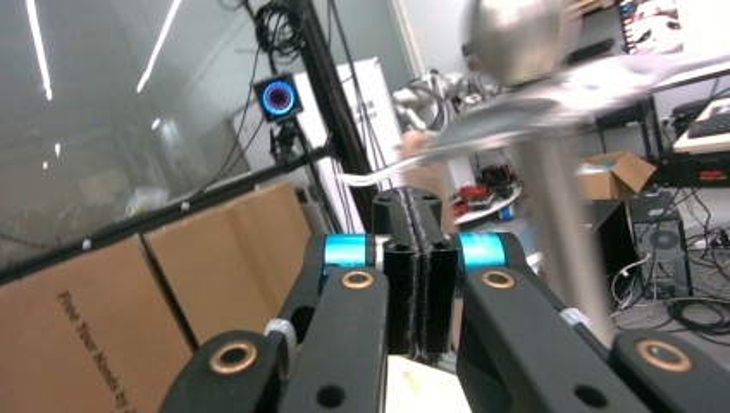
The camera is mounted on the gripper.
Q: Estimate depth: point (x=241, y=28).
A: 288cm
Q: Let me know the depth of point (x=489, y=160).
A: 340cm
Q: What distance is point (x=169, y=245) from the camera at?
A: 170cm
